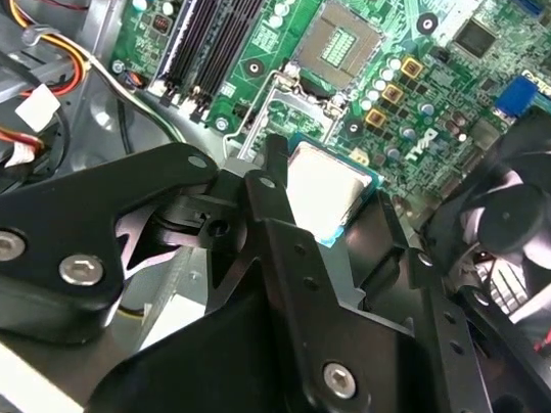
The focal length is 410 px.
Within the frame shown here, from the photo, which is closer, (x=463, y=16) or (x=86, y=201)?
(x=86, y=201)

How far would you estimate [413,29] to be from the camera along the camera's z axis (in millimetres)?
235

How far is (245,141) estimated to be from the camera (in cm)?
27.3

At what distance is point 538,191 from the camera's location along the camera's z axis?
0.177m

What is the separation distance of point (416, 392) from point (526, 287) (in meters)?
0.120

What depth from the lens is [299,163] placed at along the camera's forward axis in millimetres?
146

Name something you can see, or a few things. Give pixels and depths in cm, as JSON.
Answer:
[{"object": "cpu", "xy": [323, 183], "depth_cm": 15.0}]

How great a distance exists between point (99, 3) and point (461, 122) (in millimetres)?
234

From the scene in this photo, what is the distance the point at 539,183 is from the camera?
0.186 metres

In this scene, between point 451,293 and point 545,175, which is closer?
point 451,293

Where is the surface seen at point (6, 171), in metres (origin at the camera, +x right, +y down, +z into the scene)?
(-0.153, -0.020, 0.236)

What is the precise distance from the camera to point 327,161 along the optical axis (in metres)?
0.145

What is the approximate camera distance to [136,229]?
9.5cm

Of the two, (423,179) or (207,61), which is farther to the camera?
(423,179)

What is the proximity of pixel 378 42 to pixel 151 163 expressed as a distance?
0.617 ft

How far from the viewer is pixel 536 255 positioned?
16.9cm

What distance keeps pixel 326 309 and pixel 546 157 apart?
176mm

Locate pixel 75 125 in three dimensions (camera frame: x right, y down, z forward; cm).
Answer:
(-14.2, -5.8, 29.1)
